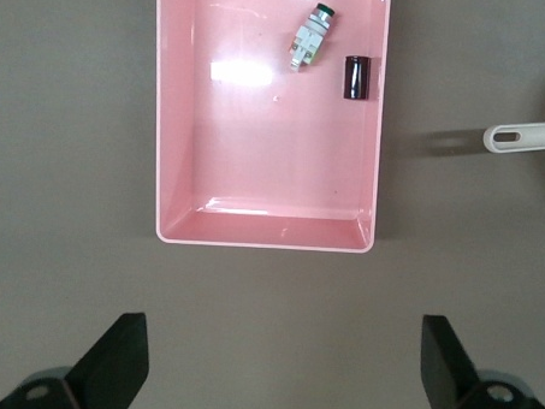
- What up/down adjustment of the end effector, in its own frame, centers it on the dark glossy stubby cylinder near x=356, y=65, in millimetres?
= 148 up
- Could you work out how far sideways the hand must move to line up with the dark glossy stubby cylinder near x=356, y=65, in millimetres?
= 61 to the right
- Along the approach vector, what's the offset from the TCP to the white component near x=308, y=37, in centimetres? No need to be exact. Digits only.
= 40
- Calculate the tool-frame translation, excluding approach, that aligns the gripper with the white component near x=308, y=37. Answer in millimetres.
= 3 to the right, then 179 up
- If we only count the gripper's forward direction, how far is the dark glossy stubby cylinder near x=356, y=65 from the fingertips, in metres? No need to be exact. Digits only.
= 0.41
